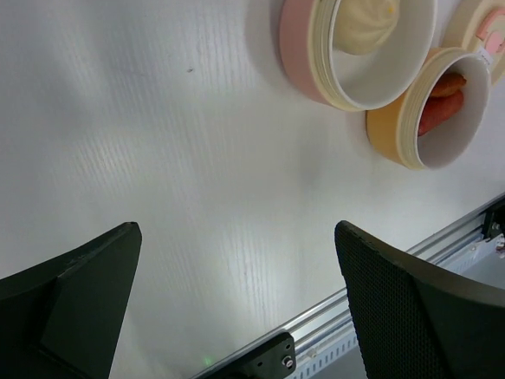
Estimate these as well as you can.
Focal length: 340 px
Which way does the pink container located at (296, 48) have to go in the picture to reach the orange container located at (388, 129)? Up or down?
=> down
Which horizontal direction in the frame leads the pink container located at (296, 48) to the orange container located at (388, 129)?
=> right
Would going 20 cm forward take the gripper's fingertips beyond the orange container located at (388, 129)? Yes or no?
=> yes
